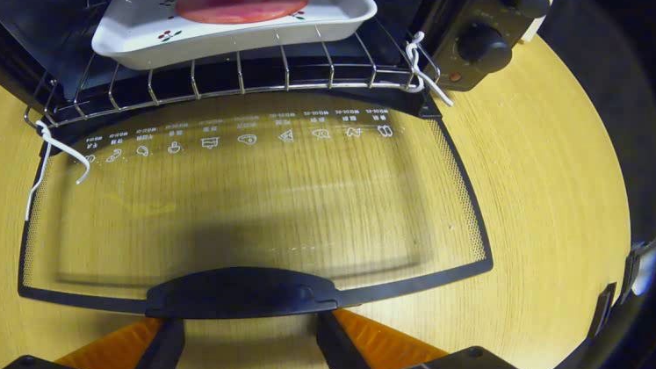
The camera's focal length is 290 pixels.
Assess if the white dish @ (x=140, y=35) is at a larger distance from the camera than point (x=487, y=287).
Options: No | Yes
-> No
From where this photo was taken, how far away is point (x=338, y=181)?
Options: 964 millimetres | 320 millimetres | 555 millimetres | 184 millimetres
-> 184 millimetres
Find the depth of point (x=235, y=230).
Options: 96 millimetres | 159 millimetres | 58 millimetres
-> 159 millimetres
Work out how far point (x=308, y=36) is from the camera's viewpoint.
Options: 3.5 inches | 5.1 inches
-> 5.1 inches
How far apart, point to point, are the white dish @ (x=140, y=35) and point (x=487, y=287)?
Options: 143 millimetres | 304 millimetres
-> 304 millimetres
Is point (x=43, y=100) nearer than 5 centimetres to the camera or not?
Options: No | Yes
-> No
